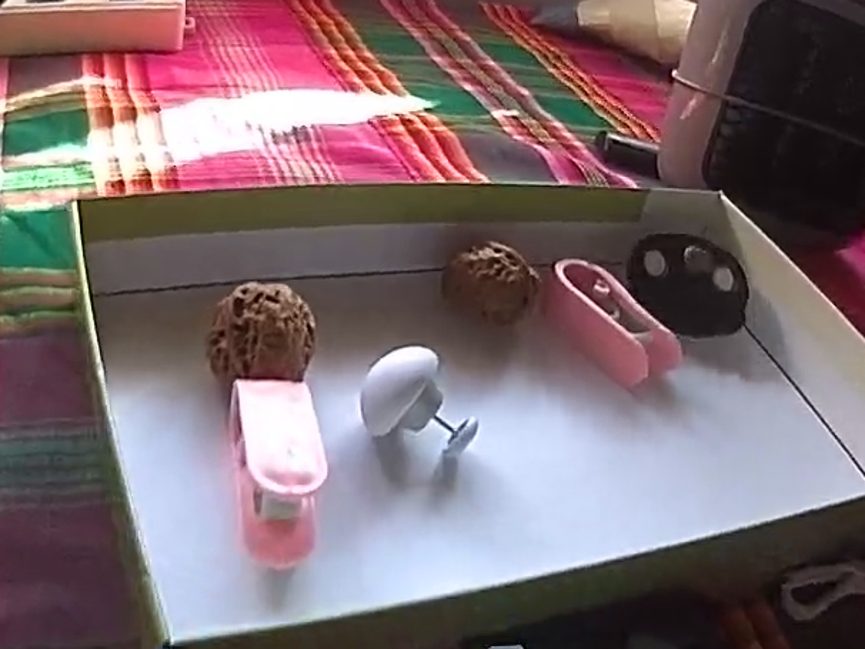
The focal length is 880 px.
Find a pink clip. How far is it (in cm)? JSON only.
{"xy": [274, 424], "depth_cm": 19.8}
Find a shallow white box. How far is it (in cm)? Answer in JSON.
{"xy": [781, 450], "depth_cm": 26.2}
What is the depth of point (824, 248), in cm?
37.2
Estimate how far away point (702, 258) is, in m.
0.287
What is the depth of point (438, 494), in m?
0.225
